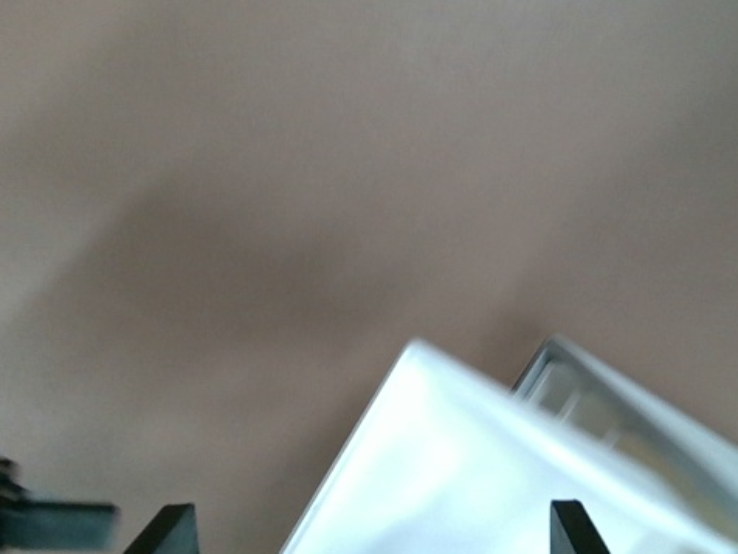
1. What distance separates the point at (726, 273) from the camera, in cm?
44.2 cm
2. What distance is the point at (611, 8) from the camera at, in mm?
418 mm
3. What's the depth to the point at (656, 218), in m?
0.439 m
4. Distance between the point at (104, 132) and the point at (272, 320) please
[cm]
18.1 cm
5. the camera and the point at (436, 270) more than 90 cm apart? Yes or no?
no
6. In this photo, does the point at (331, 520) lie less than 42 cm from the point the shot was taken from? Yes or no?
yes
